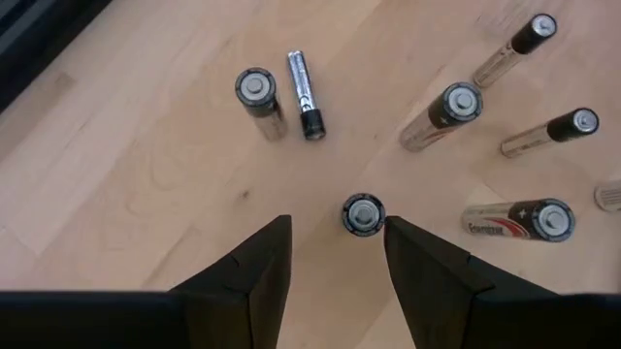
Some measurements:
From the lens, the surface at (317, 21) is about 16 cm away.
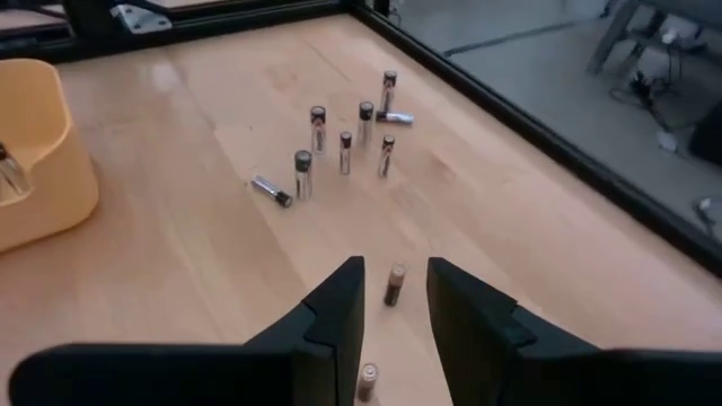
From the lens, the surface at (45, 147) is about 34 cm away.
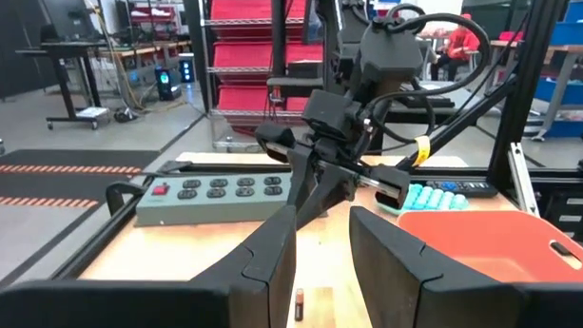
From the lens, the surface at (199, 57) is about 292 cm away.
